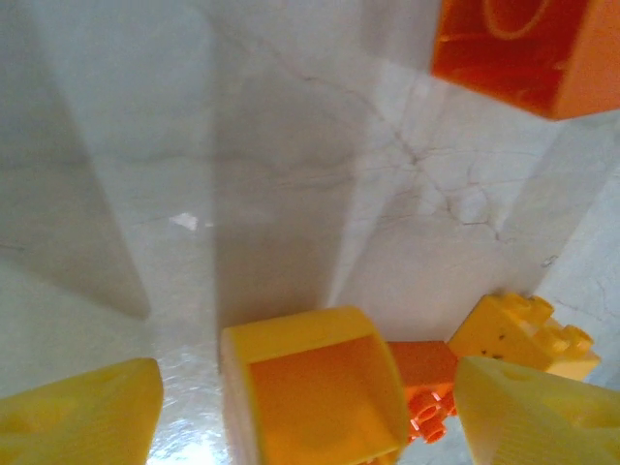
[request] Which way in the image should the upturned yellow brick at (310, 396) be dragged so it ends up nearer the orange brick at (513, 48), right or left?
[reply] right
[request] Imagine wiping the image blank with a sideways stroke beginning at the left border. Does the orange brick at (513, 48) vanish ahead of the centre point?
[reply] no
